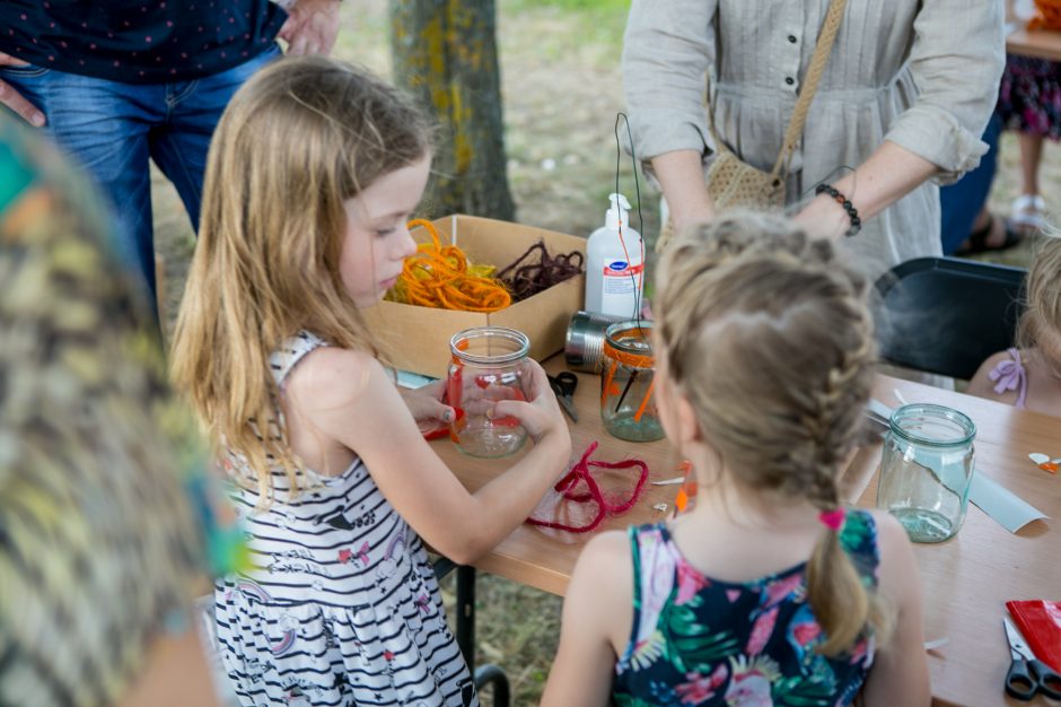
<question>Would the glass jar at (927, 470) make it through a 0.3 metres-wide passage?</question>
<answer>Yes</answer>
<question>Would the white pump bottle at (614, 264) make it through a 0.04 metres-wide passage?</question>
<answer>No</answer>
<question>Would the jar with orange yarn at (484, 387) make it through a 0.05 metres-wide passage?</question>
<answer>No</answer>
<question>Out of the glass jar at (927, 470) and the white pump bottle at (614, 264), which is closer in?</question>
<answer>The glass jar</answer>
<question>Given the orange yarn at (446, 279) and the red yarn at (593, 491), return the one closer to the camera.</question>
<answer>The red yarn</answer>
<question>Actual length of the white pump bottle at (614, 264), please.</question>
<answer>0.16 metres</answer>
